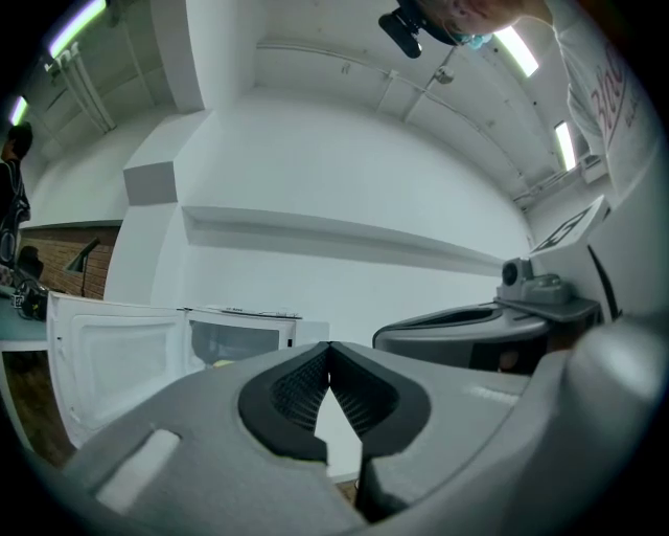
Which is at a greater distance from the camera, the spot at pixel (x=437, y=262) or the spot at pixel (x=215, y=141)? Reply in plain English.
=> The spot at pixel (x=437, y=262), it's more distant.
Which is at a greater distance from the camera, the spot at pixel (x=418, y=259) or the spot at pixel (x=300, y=276)? Reply in plain English.
=> The spot at pixel (x=418, y=259), it's more distant.
How far back from the lens is the spot at pixel (x=427, y=226) (cm)? Roughly is fine. Reply in plain English.
=> It's about 97 cm away.
distance the spot at pixel (x=300, y=276) and the spot at pixel (x=418, y=259)
Measure in cm. Roughly is fine. Reply in plain English.
=> The distance is about 84 cm.
Range to the spot at pixel (x=414, y=206) (cm)? Roughly is fine. Reply in plain English.
=> Depth: 99 cm.
